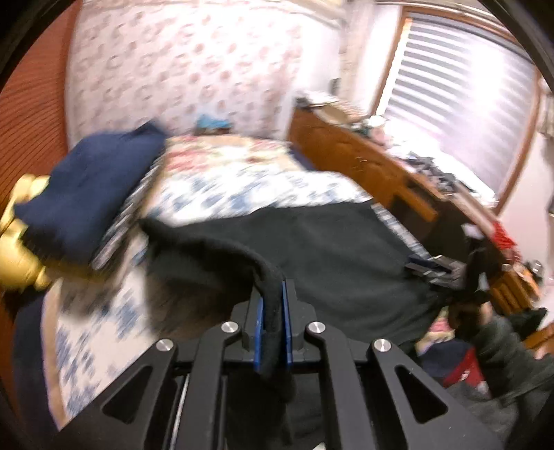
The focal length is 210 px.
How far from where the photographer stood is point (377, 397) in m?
0.051

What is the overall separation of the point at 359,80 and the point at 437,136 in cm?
102.6

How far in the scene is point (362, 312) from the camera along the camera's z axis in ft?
0.840

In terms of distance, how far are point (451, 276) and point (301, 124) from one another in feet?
7.129

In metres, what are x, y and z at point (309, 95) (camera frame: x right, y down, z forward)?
(0.353, -1.380, 1.851)

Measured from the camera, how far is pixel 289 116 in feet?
7.143

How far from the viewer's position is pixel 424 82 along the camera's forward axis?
3.865 feet

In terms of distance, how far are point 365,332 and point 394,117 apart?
2.072m

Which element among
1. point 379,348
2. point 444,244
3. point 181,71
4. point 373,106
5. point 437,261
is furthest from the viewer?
point 373,106

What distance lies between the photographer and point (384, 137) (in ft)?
5.030

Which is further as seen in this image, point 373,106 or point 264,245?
point 373,106

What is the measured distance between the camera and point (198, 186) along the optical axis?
1.343 ft

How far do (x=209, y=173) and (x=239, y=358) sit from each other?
1.460 feet

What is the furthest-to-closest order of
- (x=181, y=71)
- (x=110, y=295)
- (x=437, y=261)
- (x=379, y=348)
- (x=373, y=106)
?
1. (x=373, y=106)
2. (x=181, y=71)
3. (x=437, y=261)
4. (x=110, y=295)
5. (x=379, y=348)

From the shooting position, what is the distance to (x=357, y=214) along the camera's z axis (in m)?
0.448

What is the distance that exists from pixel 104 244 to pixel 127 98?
1.999 m

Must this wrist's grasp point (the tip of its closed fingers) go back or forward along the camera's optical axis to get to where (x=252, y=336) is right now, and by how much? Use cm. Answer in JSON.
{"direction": "back", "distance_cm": 5.4}

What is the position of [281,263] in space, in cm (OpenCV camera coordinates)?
(0.9, 4.7, 28.8)

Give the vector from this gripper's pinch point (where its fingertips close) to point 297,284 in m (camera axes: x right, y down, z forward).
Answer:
(0.029, 0.036, 0.136)

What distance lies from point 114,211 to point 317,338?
0.826 feet

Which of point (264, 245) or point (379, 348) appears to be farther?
point (264, 245)

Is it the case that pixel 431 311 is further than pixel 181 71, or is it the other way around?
pixel 181 71

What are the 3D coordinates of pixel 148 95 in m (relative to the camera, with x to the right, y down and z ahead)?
(-1.152, -1.217, 1.387)

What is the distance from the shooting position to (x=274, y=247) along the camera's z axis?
31.0cm

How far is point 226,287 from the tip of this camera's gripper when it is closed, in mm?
44

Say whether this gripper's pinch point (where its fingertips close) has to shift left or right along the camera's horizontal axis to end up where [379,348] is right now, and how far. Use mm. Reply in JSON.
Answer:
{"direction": "right", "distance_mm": 41}

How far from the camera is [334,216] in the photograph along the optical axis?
41.6 cm
